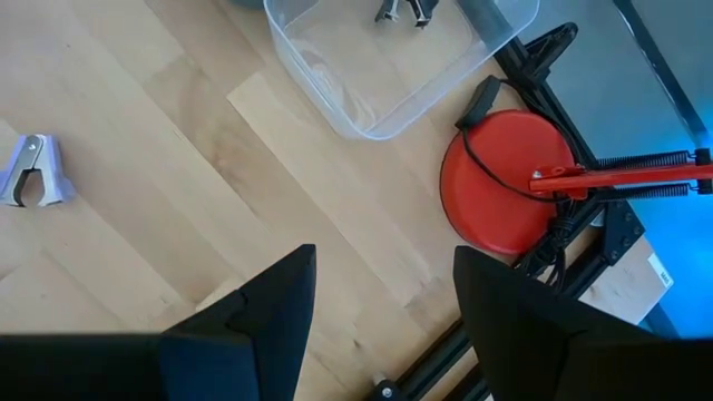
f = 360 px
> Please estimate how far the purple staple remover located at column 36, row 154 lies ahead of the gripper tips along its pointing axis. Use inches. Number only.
6.5
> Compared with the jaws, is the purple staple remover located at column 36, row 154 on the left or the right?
left
